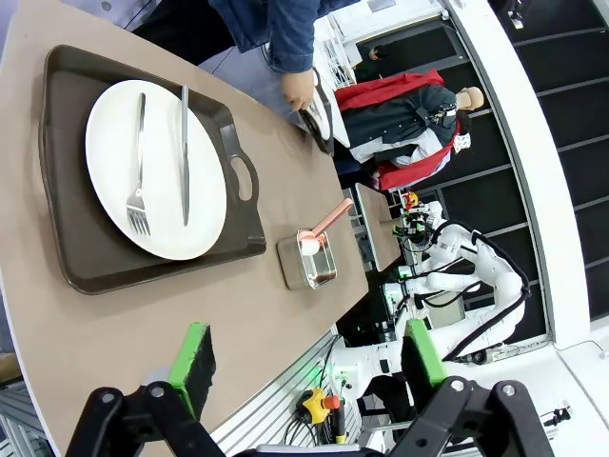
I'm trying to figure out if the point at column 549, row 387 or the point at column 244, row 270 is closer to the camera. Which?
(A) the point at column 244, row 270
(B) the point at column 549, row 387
A
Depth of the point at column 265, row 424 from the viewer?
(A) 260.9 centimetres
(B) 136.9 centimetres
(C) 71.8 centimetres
C
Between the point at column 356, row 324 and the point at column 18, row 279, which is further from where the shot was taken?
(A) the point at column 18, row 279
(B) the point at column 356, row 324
B
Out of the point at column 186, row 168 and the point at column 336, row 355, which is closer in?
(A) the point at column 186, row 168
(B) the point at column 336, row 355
A
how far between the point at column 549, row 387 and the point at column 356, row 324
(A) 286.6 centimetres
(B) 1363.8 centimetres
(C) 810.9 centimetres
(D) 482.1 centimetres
A
